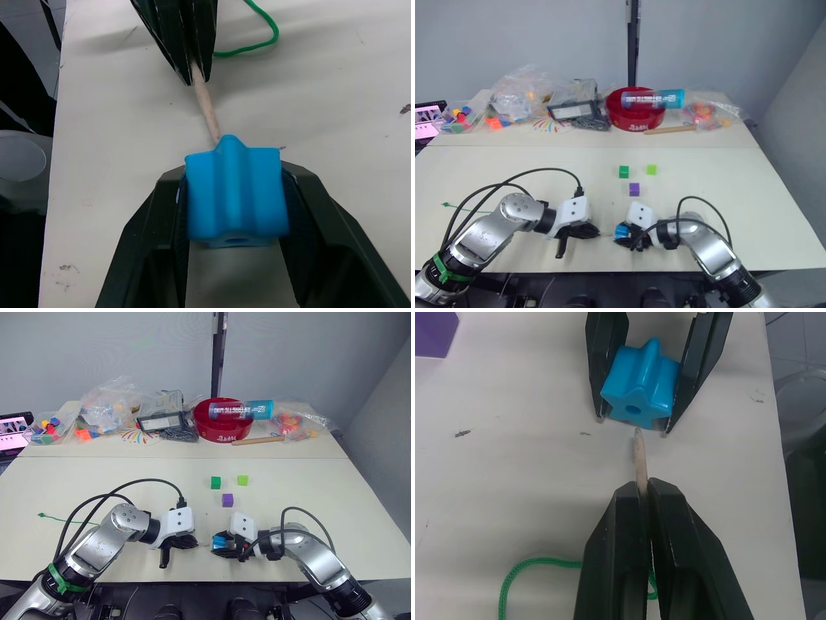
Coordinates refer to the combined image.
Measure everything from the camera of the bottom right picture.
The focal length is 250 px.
Q1. Give me the depth of the blue block at pixel (x=641, y=383). No need to be exact. Use a full sentence.
A1. From the look of it, the blue block at pixel (x=641, y=383) is 104 millimeters from the camera.

Q2. How wide does the blue block at pixel (x=641, y=383) measure? No need to be exact. Use a full sentence.
A2. The physical width of the blue block at pixel (x=641, y=383) comes out to 30 millimeters.

